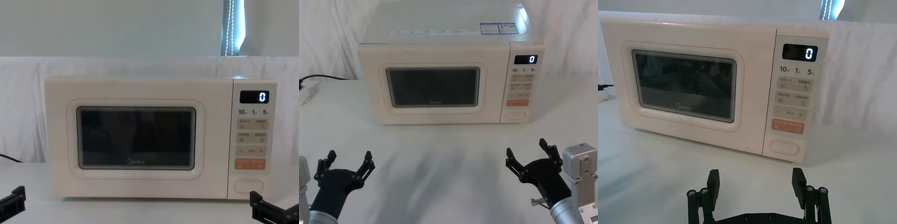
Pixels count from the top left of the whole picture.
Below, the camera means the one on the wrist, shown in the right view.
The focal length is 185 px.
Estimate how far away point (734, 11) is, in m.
0.664
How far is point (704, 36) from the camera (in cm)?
31.6
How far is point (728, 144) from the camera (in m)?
0.388
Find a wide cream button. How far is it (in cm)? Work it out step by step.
Location: (784, 147)
Endpoints: (769, 145), (799, 150)
Span in the image = √((799 - 769)² + (150 - 145)²) = 30 px
Physical span ≈ 5.7 cm
Distance = focal length × physical span / span in the image = 185 × 5.7 / 30 = 35.1 cm
